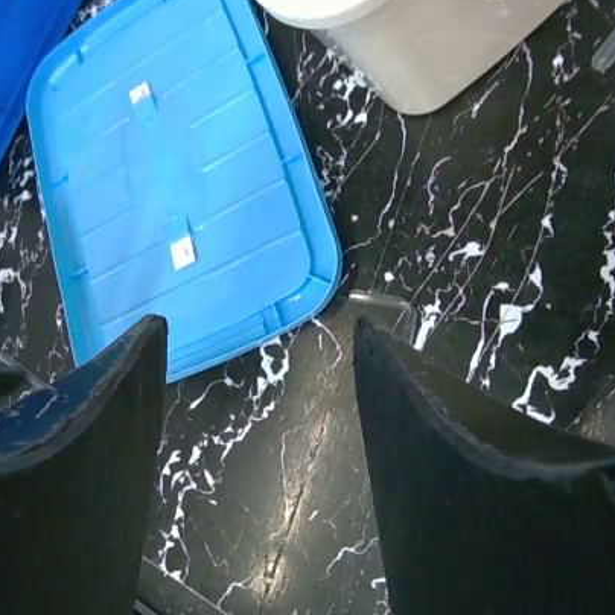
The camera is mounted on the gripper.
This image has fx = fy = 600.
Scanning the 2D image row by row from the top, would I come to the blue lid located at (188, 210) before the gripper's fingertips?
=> Yes.
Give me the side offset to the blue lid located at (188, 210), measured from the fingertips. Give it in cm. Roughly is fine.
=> That's 6 cm left.
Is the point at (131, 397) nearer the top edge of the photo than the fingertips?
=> No.
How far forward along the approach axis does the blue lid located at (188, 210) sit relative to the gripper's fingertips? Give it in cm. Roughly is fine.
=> Estimated 25 cm.
